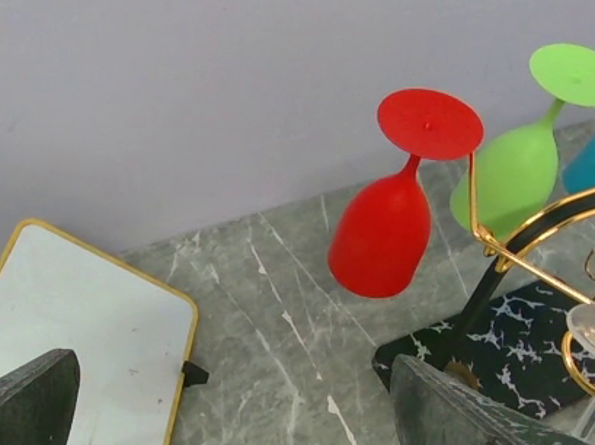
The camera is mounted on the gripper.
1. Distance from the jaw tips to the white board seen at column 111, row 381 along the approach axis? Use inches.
8.0
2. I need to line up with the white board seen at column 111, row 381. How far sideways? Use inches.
left: 4.9
